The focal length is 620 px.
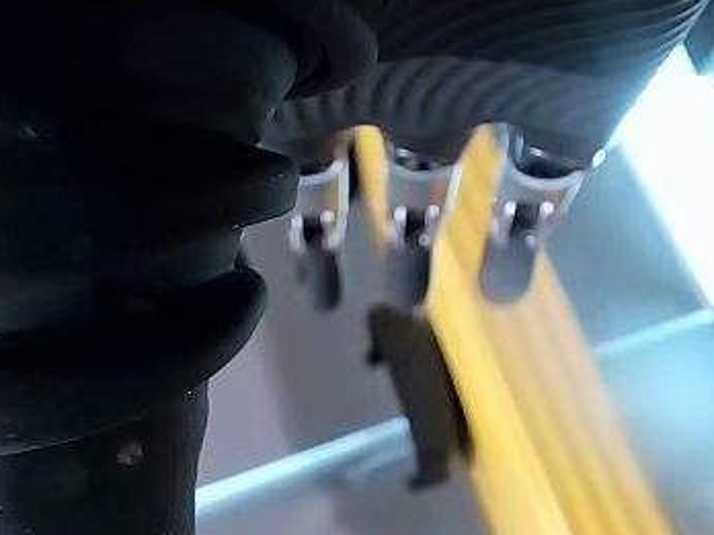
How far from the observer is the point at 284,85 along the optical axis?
0.240 ft

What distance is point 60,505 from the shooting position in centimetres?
6.4

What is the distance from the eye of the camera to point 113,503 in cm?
6.8

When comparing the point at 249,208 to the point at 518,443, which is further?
the point at 518,443

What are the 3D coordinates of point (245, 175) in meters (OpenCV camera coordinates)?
(-0.012, -0.009, 0.068)

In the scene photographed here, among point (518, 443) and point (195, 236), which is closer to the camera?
point (195, 236)

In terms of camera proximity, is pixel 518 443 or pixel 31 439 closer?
pixel 31 439

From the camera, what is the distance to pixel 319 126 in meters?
0.11

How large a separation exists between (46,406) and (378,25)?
0.06 metres

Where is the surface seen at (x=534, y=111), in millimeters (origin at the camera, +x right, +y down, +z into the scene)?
(31, -27, 116)

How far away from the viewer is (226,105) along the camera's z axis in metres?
0.07

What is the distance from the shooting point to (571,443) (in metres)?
0.34

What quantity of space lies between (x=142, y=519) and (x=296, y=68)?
5.7cm

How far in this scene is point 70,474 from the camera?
0.209ft

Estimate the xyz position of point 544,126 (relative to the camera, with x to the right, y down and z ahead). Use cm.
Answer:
(3.4, -2.5, 12.2)

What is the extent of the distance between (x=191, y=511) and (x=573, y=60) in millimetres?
89

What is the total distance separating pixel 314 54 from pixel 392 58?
0.02m

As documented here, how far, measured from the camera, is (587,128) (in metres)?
0.12

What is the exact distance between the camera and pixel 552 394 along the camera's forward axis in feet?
1.16

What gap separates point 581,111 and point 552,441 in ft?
0.88

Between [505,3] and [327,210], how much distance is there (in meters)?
0.08
